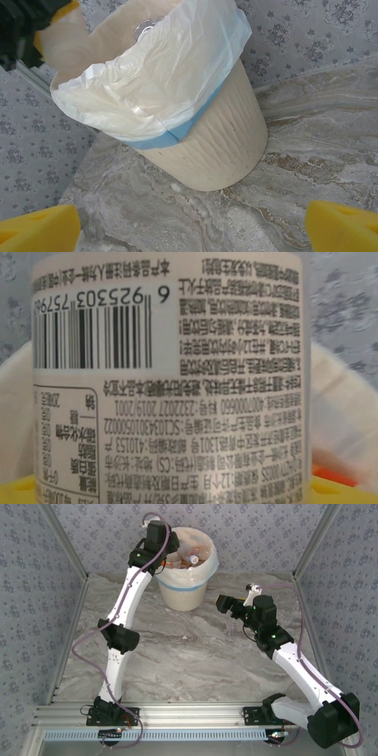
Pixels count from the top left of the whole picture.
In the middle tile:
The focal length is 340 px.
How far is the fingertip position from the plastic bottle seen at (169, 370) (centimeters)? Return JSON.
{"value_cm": 5.2}
